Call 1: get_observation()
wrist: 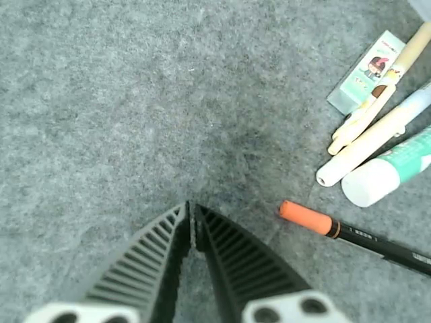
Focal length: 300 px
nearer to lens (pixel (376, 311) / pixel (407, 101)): pixel (376, 311)
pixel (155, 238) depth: 4.1 inches
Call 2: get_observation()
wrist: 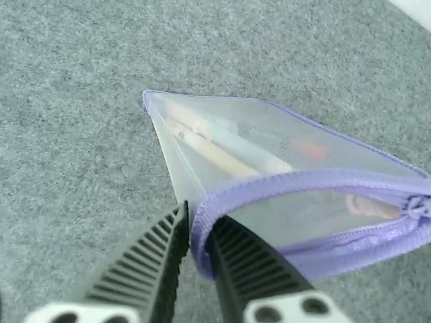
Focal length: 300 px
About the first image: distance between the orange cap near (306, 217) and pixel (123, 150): 3.9 inches
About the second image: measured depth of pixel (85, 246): 10.3 inches
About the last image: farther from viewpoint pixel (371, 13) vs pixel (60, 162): pixel (371, 13)
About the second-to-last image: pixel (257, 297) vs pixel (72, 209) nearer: pixel (257, 297)
